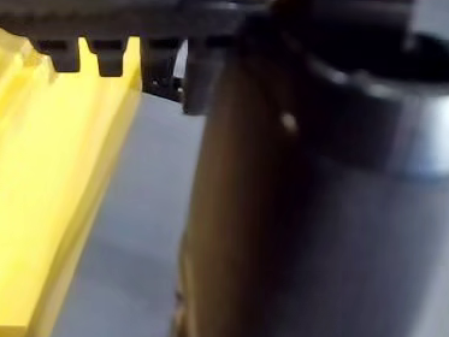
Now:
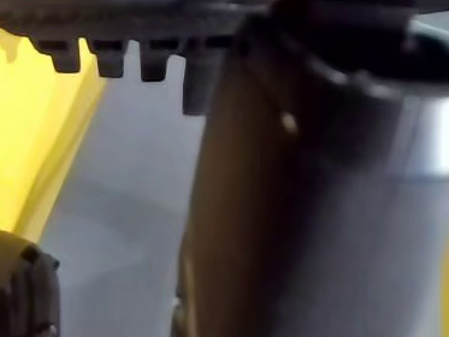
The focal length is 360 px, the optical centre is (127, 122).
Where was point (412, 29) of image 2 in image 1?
on the gripper
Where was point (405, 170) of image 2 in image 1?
moved
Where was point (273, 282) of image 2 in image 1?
on the gripper
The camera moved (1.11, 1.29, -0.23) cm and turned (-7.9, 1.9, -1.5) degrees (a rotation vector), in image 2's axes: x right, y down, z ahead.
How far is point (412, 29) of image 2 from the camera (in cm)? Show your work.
Same point in image 1: it moves with the camera, so can't triangulate
Depth ~ 5.1 cm
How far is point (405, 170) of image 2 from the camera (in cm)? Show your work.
Same point in image 1: it moved, so can't triangulate
Depth ~ 4.3 cm
